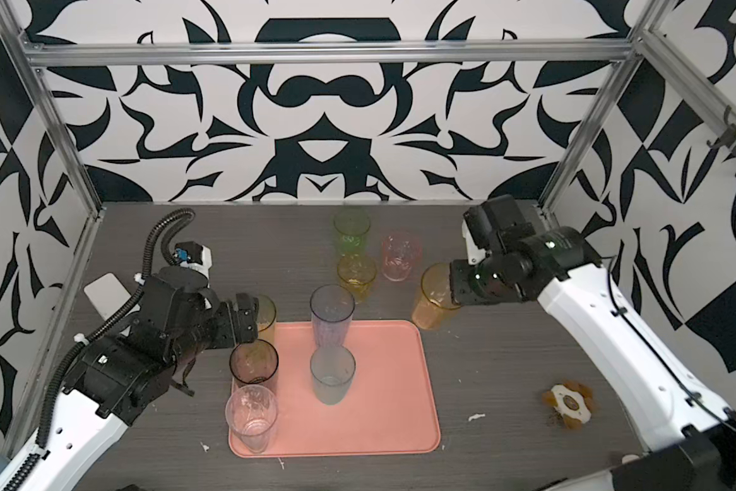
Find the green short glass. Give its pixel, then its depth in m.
(352, 225), 1.077 m
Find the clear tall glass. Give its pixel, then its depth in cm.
(252, 409), 82.8 cm
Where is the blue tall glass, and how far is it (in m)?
(332, 312), 0.869 m
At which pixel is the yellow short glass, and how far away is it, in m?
(349, 272), 1.020 m
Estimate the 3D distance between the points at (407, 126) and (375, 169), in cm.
13.7
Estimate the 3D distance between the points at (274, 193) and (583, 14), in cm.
76.5
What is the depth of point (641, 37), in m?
0.922
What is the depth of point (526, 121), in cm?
110.8
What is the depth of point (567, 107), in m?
1.077
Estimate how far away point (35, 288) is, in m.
1.032
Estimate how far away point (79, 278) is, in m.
1.130
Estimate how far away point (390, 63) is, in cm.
101.5
